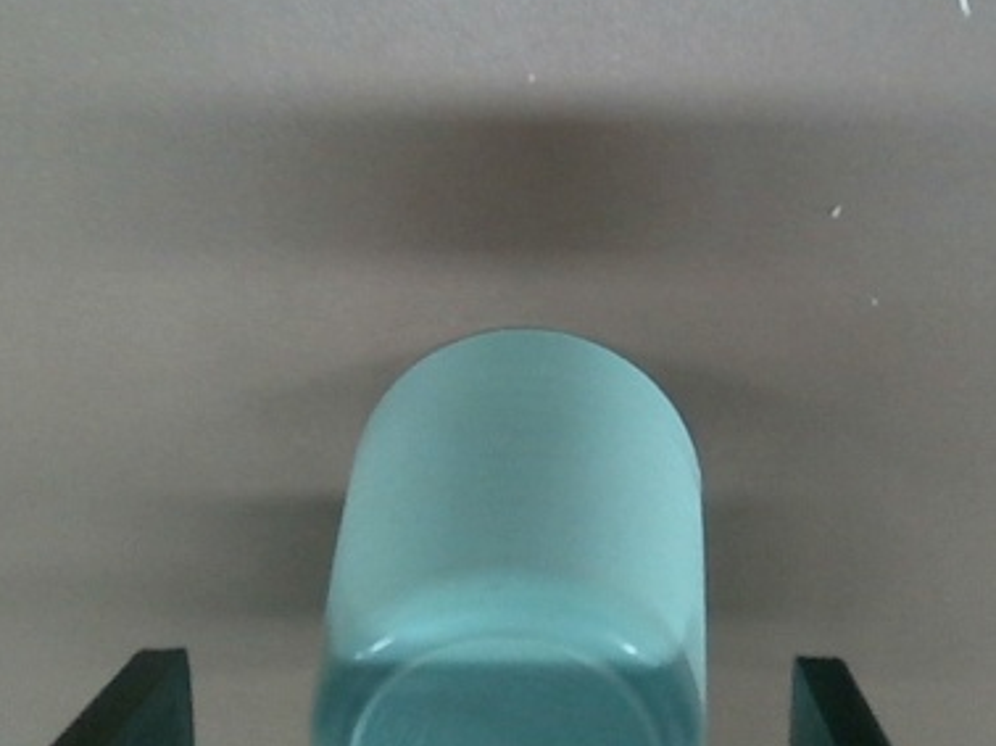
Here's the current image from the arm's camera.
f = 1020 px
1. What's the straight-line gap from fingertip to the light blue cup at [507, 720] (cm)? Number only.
3.5
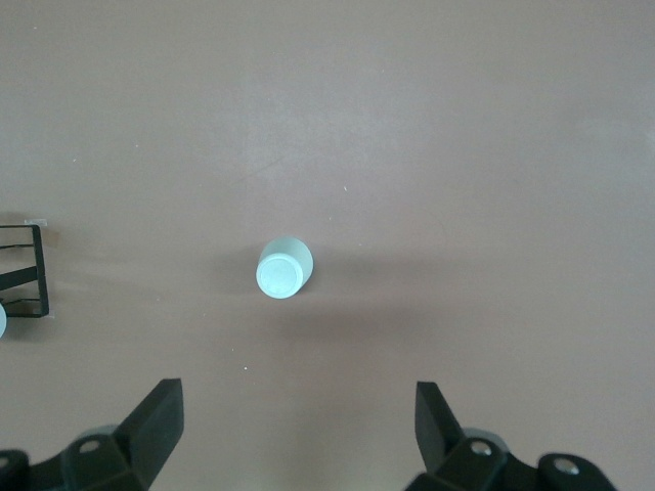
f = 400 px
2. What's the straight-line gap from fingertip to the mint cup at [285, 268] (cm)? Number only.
30.8
